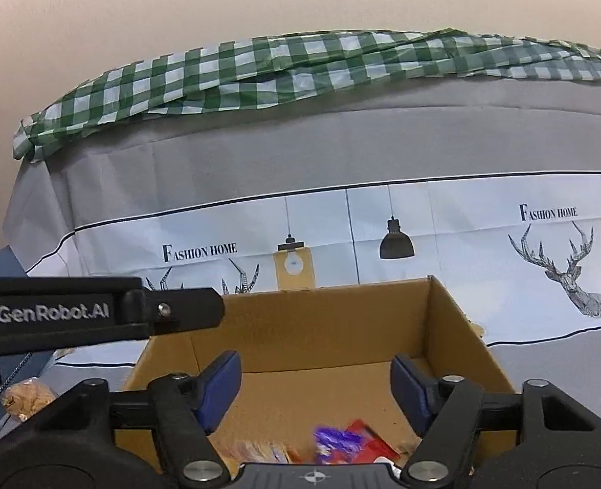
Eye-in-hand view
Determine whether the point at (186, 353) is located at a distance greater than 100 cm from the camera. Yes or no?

No

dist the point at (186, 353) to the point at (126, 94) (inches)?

It comes to 18.4 in.

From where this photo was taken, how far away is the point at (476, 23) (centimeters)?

Roughly 69.0 cm.

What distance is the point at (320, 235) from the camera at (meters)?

The point at (320, 235) sits about 0.609 m away.

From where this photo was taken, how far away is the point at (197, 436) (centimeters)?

Roughly 6.6 cm from the viewpoint.

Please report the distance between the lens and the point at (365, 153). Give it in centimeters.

I'd say 60.6 cm.

